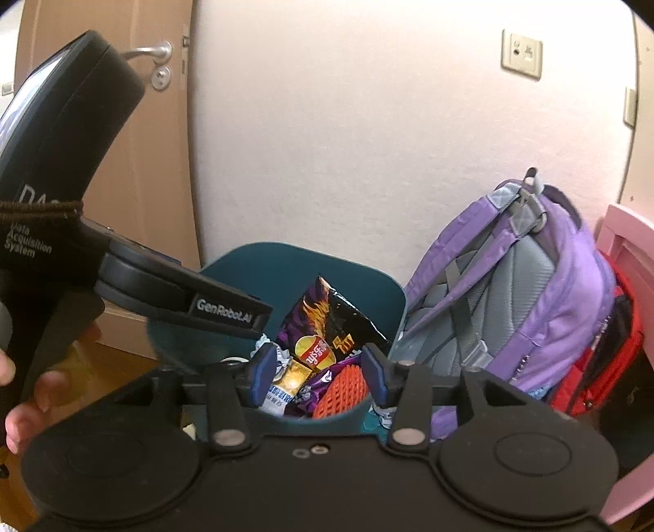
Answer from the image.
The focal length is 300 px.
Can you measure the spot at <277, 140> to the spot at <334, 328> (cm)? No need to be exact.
A string stretched from the spot at <277, 140> to the spot at <334, 328> would measure 43 cm.
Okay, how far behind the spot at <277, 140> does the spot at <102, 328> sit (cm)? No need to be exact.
Measured from the camera, the spot at <102, 328> sits behind the spot at <277, 140> by 33 cm.
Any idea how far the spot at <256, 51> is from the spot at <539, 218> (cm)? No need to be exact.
Going straight from the spot at <256, 51> to the spot at <539, 218> covers 60 cm.
